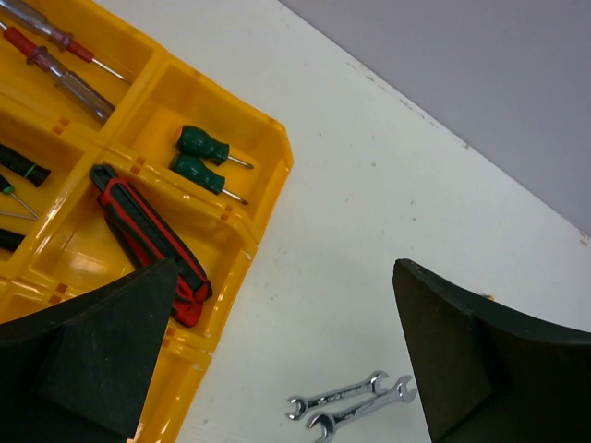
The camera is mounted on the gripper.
<question>Judging by the image, which way, down or up, should the bright yellow plastic tray @ (68, 256) go to reach the black-handled screwdriver @ (6, 188)?</question>
<answer>up</answer>
<question>Does the distance from the fingertips to the green screwdriver @ (186, 165), in a straight line, come to more than 20 cm? Reply YES or NO.</question>
<answer>YES</answer>
<question>Compared with the green screwdriver @ (186, 165), is the black-handled screwdriver @ (6, 188) on the right or the left in the picture?</question>
<answer>left</answer>
<question>The bright yellow plastic tray @ (68, 256) doesn't move. Which way, right or left, does the green screwdriver @ (186, 165) need to travel in the image to reach it?</question>
<answer>left</answer>
